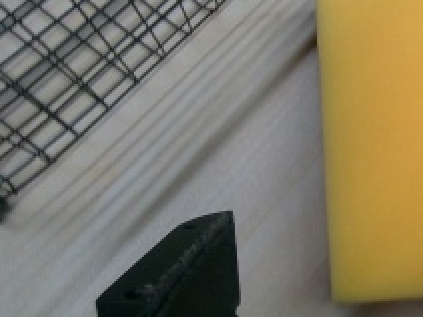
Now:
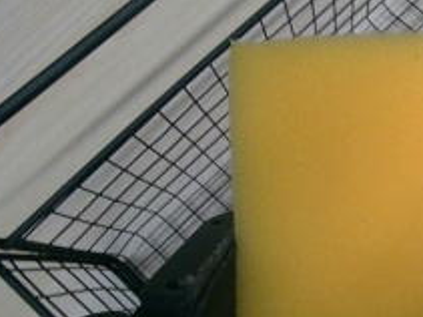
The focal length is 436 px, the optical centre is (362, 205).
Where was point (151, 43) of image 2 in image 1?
out of view
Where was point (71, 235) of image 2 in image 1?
out of view
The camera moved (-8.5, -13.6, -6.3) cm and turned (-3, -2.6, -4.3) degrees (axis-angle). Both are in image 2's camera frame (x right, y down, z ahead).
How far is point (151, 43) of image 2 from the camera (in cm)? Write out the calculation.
In image 1: out of view, so can't triangulate
Estimated depth ~ 23.9 cm
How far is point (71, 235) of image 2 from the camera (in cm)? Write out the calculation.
In image 1: out of view, so can't triangulate
Estimated depth ~ 21.9 cm
